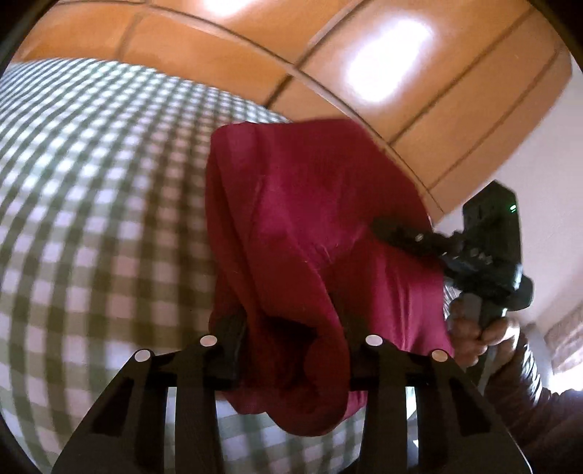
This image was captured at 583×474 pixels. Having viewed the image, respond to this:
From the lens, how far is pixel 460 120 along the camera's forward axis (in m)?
0.58

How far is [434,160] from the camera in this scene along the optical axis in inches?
29.25

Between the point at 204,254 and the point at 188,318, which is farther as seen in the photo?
the point at 204,254

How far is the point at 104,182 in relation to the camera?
0.14m

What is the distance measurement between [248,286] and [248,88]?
0.51 meters

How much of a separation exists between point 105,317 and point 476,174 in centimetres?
140.5

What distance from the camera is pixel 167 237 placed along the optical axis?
0.16 m

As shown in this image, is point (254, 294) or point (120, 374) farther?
point (254, 294)

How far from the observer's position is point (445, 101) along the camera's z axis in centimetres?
51.2

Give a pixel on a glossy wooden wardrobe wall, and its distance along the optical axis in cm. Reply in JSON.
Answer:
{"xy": [328, 55], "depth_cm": 39.1}

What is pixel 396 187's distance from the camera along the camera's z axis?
0.18 metres

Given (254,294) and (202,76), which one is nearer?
(254,294)

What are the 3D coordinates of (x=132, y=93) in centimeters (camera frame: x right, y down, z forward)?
(-24.8, -23.2, 22.5)

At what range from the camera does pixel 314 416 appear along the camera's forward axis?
2.75 inches

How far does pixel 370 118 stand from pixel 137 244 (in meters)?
0.66

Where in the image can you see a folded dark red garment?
(313,226)

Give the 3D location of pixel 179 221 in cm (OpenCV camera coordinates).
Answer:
(-9.4, -1.8, 17.2)

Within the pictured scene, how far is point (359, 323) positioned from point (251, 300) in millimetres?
48

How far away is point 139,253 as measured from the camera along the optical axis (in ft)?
0.43

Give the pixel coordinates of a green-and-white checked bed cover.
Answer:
(91, 175)
